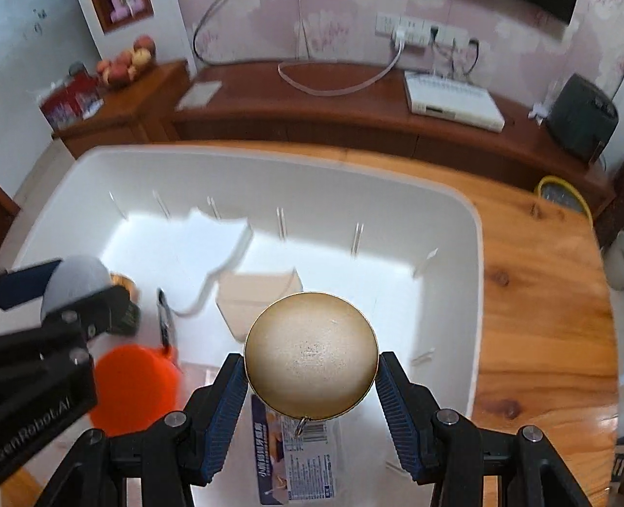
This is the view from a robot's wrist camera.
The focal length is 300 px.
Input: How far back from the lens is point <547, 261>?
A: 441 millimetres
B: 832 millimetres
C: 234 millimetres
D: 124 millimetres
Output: C
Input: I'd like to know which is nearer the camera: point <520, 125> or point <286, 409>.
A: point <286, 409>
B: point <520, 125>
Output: A
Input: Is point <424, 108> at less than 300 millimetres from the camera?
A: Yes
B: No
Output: B
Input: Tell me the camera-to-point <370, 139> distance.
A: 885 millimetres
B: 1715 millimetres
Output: A
